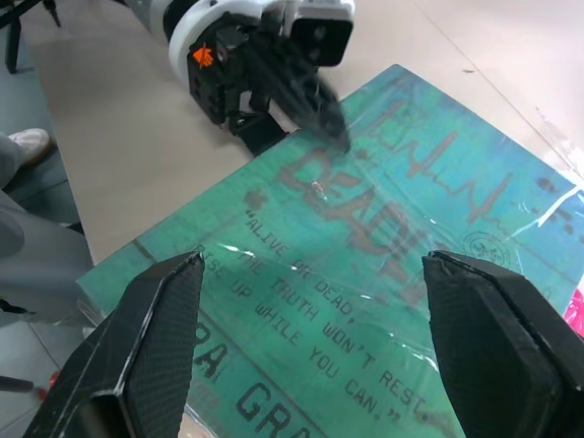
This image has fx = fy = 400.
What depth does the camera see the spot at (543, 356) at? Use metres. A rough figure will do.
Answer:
0.06 m
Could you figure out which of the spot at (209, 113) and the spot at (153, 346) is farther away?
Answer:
the spot at (209, 113)
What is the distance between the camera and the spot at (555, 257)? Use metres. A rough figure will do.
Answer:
0.19 m
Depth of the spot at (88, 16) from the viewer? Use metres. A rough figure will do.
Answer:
0.30 m
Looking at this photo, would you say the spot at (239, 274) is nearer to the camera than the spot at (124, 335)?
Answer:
no
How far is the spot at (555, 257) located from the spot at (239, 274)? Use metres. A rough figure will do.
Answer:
0.15 m
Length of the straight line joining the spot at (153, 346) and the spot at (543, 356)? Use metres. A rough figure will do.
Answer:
0.06 m
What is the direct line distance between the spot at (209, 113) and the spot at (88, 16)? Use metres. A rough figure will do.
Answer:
0.15 m
